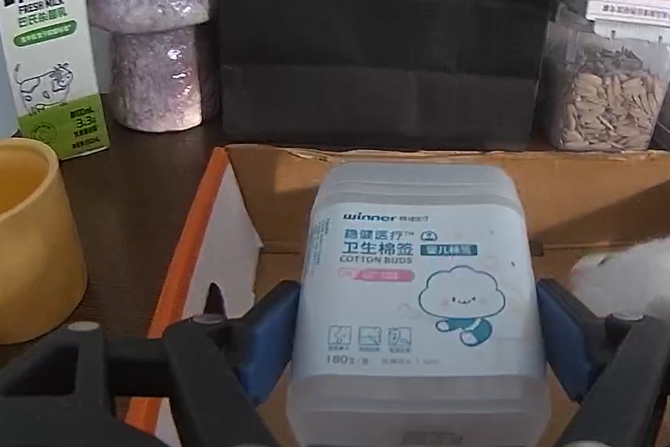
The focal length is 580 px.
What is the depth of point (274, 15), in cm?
41.8
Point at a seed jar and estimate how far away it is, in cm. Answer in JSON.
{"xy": [609, 97], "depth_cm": 45.8}
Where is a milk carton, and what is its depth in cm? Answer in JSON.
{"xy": [46, 7], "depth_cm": 34.4}
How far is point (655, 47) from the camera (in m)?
0.438
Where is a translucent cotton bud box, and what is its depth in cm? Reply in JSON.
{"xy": [415, 275], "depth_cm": 13.4}
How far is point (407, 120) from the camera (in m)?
0.462
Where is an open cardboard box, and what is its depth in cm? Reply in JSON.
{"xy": [604, 198], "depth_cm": 34.2}
